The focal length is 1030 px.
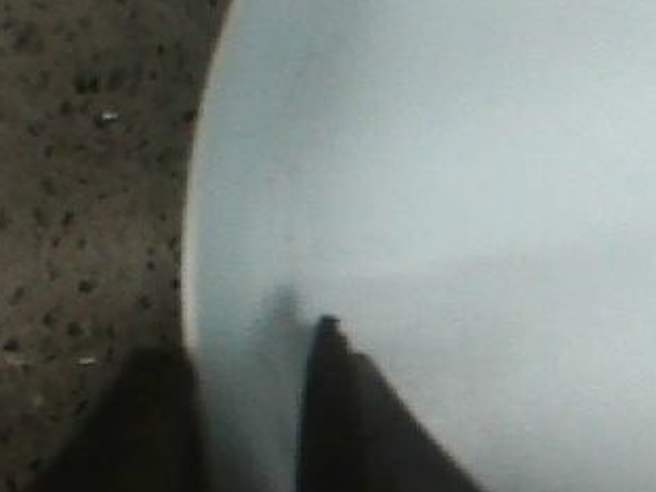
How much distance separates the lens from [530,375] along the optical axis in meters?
0.141

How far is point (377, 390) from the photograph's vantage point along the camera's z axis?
11.4 cm

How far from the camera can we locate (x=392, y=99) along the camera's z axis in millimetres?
140

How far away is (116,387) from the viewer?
0.111 metres

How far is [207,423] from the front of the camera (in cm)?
13.2

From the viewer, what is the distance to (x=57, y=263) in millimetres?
129

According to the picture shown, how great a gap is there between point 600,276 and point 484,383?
0.85 inches

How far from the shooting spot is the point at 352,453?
3.95 inches

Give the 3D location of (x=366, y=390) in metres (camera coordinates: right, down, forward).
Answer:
(0.004, 0.016, 0.113)

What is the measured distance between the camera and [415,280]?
139 mm

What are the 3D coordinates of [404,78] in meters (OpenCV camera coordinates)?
(0.010, -0.023, 0.140)

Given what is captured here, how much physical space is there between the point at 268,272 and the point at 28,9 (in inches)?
1.84

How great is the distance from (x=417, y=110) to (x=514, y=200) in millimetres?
18

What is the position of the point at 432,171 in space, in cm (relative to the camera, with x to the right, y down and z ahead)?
(1.4, -1.0, 14.0)

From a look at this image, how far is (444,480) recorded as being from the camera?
94mm

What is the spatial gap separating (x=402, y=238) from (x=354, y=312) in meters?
0.012

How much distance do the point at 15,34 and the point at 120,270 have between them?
34 millimetres
